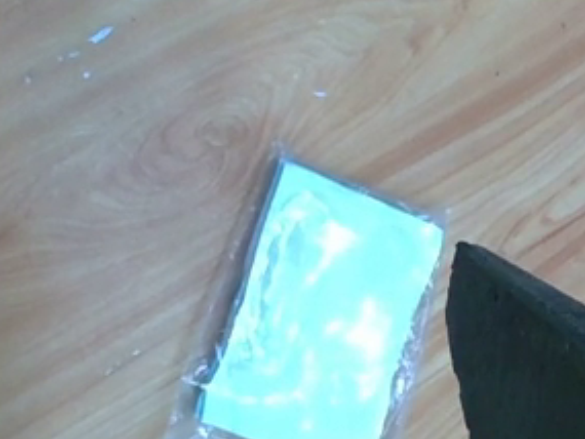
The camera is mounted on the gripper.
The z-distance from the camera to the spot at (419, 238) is 12.4 inches.
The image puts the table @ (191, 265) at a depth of 11.3 inches.
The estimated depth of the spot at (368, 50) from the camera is 12.4 inches.
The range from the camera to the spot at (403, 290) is 12.3 inches.
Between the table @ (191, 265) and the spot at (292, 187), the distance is 1.6 inches.
